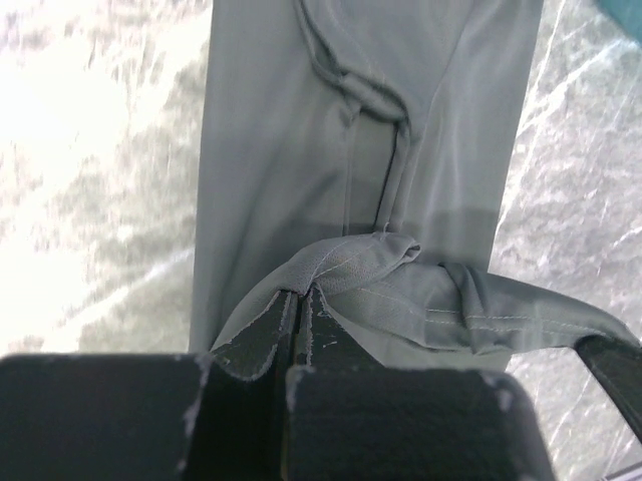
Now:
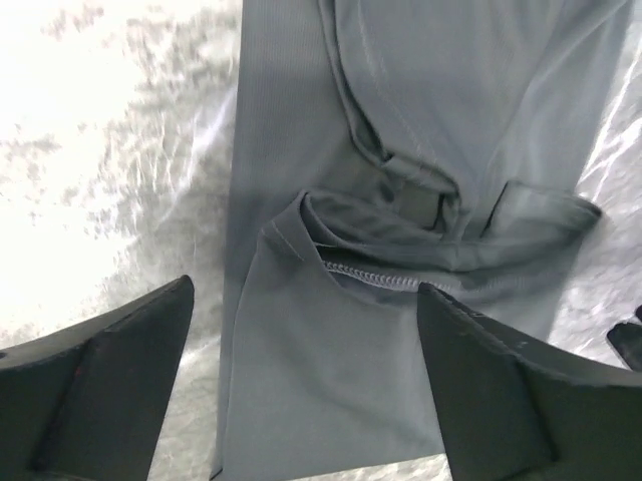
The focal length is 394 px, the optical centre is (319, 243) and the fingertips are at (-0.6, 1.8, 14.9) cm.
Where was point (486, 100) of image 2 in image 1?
[429, 45]
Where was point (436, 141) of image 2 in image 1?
[386, 66]
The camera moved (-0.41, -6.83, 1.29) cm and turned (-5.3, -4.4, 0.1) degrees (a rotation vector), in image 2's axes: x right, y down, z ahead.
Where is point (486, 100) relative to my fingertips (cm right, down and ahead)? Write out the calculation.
Same point in image 1: (429, 45)
Lens distortion: small
With the camera's turn undone = (429, 45) rotated by (5.3, 4.4, -0.1) degrees = (469, -9)
Disparity in y = -9 - 100 = -109 px
Pixels from centre = -9 - 243 = -252 px
Depth = (focal length × move down - pixels from centre × move ahead) / disparity = (394 × (-6.83) - (-252) × 1.29) / (-109) = (-2691.02 - (-325.08)) / (-109) = -2365.94 / (-109) = 21.7 cm
Right of the camera = (x - centre x) × depth / focal length = (486 - 319) × 21.7 / 394 = 9.2 cm
Down from the camera = (y - centre y) × depth / focal length = (100 - 243) × 21.7 / 394 = -7.9 cm
From the fingertips = (right, down, depth) - fingertips = (9.2, -7.9, 21.7) - (-0.6, 1.8, 14.9) = (9.8, -9.7, 6.8) cm
Would the fingertips close on that exact spot? no
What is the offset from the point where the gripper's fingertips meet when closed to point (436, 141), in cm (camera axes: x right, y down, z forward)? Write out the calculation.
Same point in image 1: (386, 66)
Lens distortion: small
With the camera's turn undone = (386, 66) rotated by (5.3, 4.4, -0.1) degrees = (421, 17)
Disparity in y = 17 - 141 = -124 px
Pixels from centre = 17 - 243 = -226 px
Depth = (focal length × move down - pixels from centre × move ahead) / disparity = (394 × (-6.83) - (-226) × 1.29) / (-124) = (-2691.02 - (-291.54)) / (-124) = -2399.48 / (-124) = 19.4 cm
Right of the camera = (x - centre x) × depth / focal length = (436 - 319) × 19.4 / 394 = 5.8 cm
Down from the camera = (y - centre y) × depth / focal length = (141 - 243) × 19.4 / 394 = -5.0 cm
From the fingertips = (right, down, depth) - fingertips = (5.8, -5.0, 19.4) - (-0.6, 1.8, 14.9) = (6.4, -6.8, 4.5) cm
Would the fingertips close on that exact spot? no
